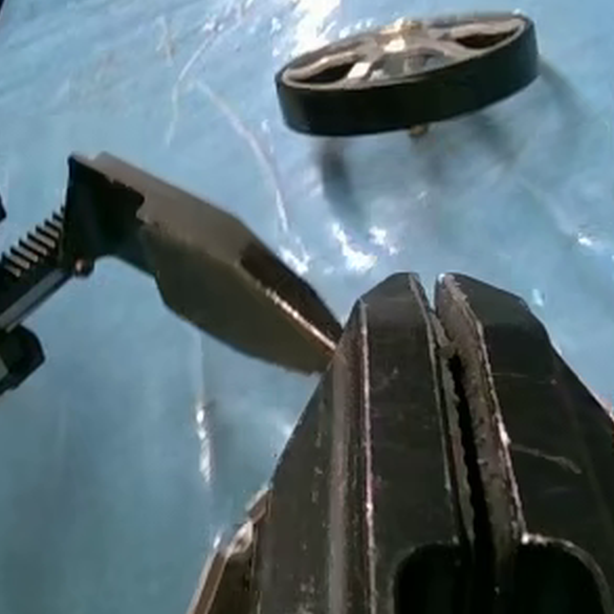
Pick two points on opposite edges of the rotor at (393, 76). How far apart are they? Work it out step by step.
Real size: about 8.1 cm
Endpoints: (279, 103), (538, 44)
Size in the image = sqrt((538 - 279)^2 + (103 - 44)^2) = 266 px
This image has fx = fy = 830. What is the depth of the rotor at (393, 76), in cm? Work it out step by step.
Depth = focal length * real size / size in the image = 830 * 8.1 / 266 = 25.3 cm
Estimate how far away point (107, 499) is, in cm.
20.7
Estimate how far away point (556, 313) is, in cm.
19.7
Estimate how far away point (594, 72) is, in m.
0.261
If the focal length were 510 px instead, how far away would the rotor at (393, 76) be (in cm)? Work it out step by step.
Depth = focal length * real size / size in the image = 510 * 8.1 / 266 = 15.5 cm
